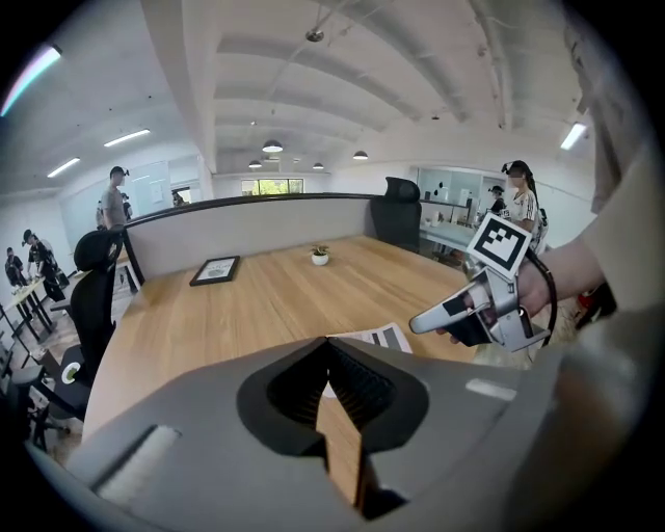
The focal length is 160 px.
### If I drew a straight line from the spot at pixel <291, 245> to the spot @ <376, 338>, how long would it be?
approximately 64.6 centimeters

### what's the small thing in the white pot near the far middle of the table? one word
Plant

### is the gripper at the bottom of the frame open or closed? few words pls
Partly open, with a gap

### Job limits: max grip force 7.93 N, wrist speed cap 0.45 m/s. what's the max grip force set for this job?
The max grip force is 7.93 N.

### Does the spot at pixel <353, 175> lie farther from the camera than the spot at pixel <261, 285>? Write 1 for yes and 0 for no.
1

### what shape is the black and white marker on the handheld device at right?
The marker is square.

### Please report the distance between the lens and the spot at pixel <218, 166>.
approximately 432.8 centimeters

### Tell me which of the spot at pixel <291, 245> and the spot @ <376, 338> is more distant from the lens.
the spot at pixel <291, 245>

